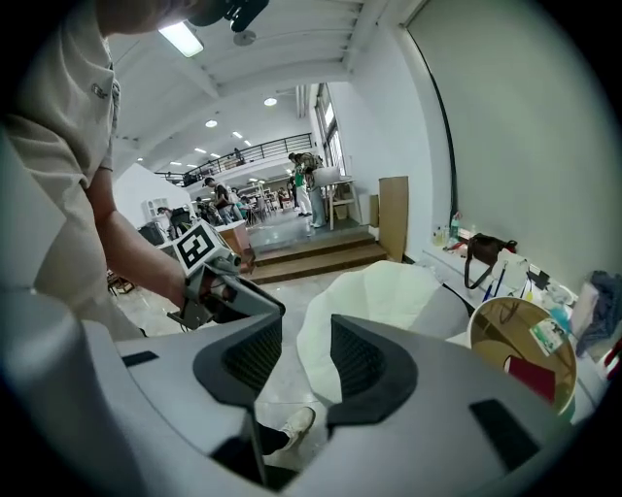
please estimate depth for the point at (361, 116)
Use inches.
=> About 68.0 inches.
please estimate depth for the point at (414, 286)
Use inches.
=> About 28.2 inches.
please estimate depth for the point at (206, 285)
Use inches.
=> About 6.9 inches.
please estimate depth for the point at (413, 153)
Use inches.
=> About 41.5 inches.
please estimate depth for the point at (409, 311)
Use inches.
=> About 27.3 inches.
